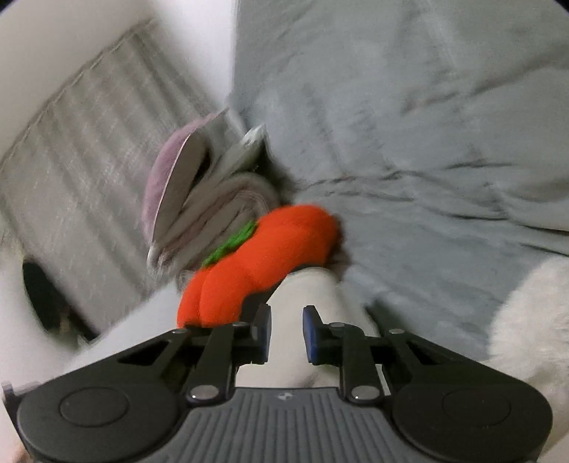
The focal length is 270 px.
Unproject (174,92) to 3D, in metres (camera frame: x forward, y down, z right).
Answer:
(2.141, -1.287, -1.006)

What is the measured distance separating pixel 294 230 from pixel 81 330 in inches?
115.77

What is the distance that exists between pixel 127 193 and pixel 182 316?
2145 mm

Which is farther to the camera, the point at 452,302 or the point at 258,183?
the point at 258,183

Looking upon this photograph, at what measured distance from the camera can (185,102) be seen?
2191mm

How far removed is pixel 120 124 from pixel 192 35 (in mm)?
1051

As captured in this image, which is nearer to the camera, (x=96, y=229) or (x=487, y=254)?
(x=487, y=254)

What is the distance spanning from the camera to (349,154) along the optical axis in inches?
15.79

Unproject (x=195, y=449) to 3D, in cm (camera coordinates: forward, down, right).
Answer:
(3.5, 3.9, -1.6)

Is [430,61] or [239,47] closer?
[430,61]

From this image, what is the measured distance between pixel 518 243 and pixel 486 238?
3.8 cm

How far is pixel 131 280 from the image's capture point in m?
2.27

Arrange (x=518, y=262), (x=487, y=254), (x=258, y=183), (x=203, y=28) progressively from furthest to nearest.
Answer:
(x=203, y=28) → (x=258, y=183) → (x=487, y=254) → (x=518, y=262)

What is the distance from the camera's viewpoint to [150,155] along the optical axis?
2179 millimetres

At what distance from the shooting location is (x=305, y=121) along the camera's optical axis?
513 millimetres

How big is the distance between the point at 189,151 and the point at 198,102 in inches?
71.35

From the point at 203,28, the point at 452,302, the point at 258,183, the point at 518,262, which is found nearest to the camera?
the point at 518,262

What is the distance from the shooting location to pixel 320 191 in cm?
63.8

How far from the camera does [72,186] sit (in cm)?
201.4

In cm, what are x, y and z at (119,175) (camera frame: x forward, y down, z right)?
(212.5, -53.2, -149.2)

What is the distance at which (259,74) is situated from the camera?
0.68 meters

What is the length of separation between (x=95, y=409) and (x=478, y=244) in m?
0.28

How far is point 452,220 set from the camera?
0.817 feet
